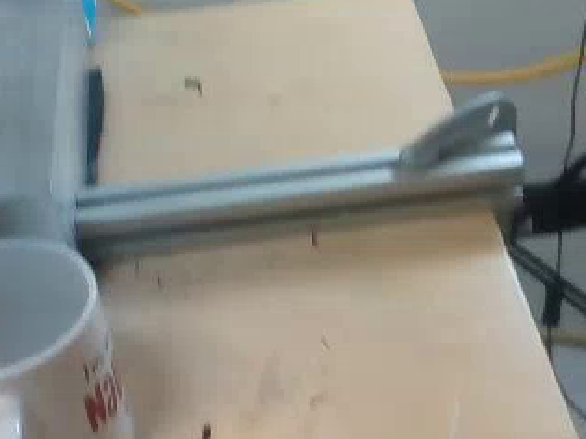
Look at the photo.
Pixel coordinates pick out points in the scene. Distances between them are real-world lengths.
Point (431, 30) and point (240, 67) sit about 70.0 cm from each other.
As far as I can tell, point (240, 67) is 75.3 cm from the camera.
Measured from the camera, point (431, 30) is 140.9 cm away.
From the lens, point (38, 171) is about 54.7 cm away.
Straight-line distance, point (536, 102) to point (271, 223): 97.8 cm.
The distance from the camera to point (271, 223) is 61.0 cm.
